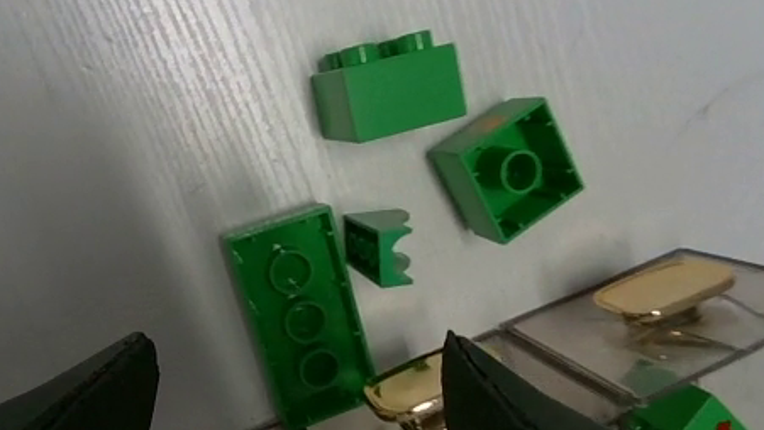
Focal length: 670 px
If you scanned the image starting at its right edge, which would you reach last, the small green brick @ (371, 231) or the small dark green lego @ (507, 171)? The small green brick.
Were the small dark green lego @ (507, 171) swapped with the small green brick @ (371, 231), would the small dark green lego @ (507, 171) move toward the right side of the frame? No.
